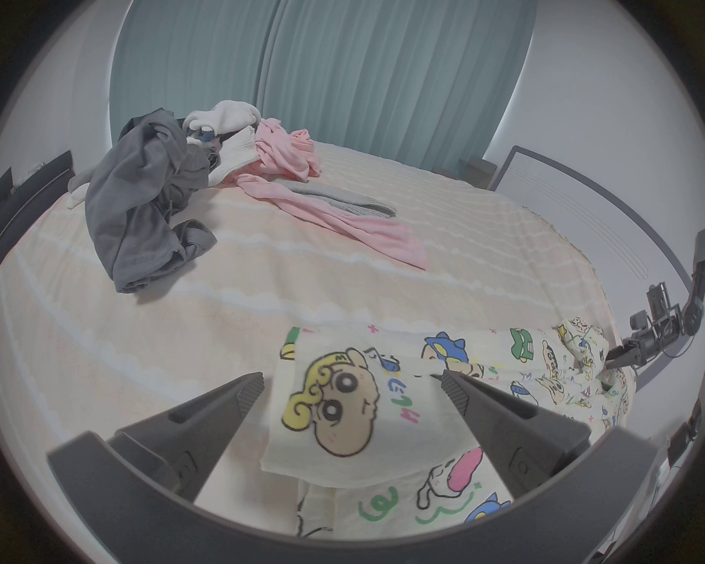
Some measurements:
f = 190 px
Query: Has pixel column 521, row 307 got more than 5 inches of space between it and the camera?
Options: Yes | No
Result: Yes
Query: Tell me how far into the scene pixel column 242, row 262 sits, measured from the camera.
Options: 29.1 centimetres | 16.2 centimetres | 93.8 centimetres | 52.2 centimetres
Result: 16.2 centimetres
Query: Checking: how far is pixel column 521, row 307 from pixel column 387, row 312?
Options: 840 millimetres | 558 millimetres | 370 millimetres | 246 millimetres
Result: 246 millimetres
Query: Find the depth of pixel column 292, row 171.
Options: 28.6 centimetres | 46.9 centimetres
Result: 28.6 centimetres
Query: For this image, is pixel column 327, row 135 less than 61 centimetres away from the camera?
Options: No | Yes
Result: No
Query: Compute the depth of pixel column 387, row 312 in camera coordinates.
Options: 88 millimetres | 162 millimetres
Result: 162 millimetres
